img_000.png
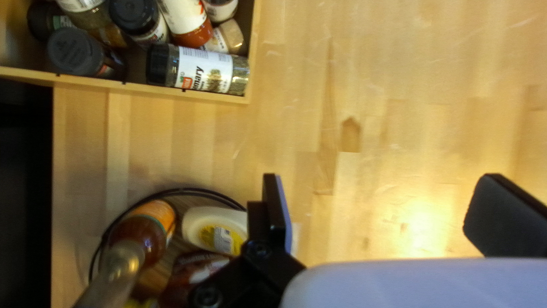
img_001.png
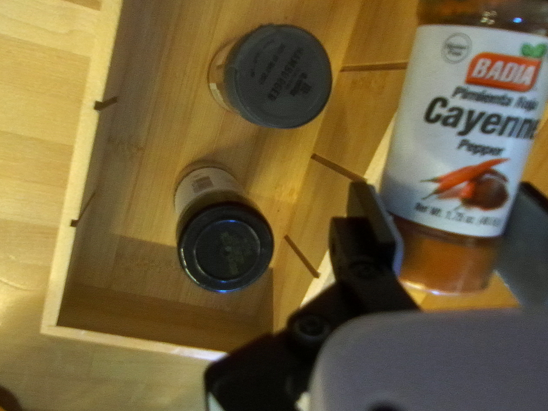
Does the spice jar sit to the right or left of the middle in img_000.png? Left
